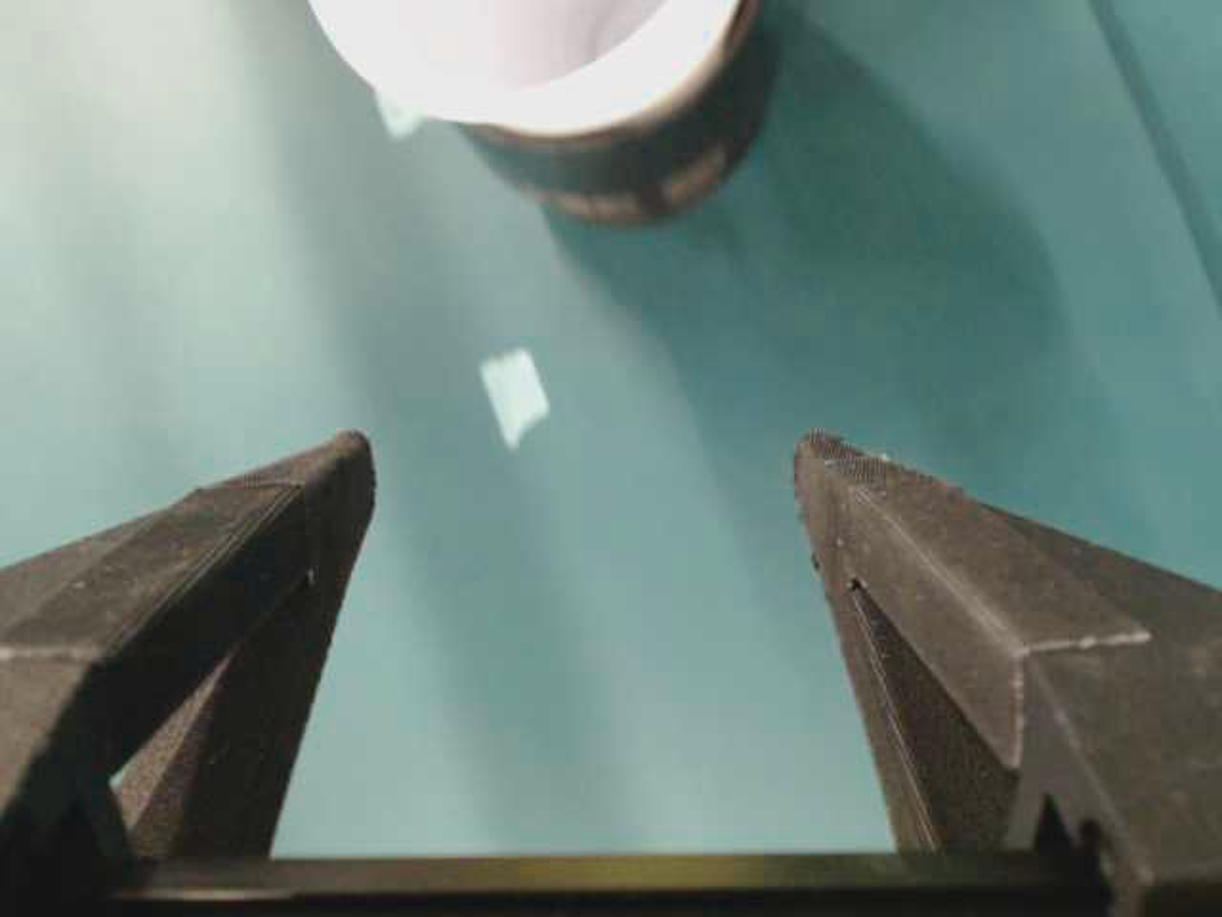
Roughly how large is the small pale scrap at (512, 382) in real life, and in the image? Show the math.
Real size ~ 1.7 cm
Opposite edges: (503, 356), (528, 428)
Apparent size = sqrt((528 - 503)**2 + (428 - 356)**2) = 76 px
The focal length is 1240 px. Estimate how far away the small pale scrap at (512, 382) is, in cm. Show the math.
Depth = focal length * real size / apparent size = 1240 * 1.7 / 76 = 27.7 cm
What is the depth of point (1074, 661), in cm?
8.5
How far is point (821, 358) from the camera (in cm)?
27.5
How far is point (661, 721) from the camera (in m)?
0.279
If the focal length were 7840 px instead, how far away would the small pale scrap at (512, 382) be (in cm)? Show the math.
Depth = focal length * real size / apparent size = 7840 * 1.7 / 76 = 175.4 cm
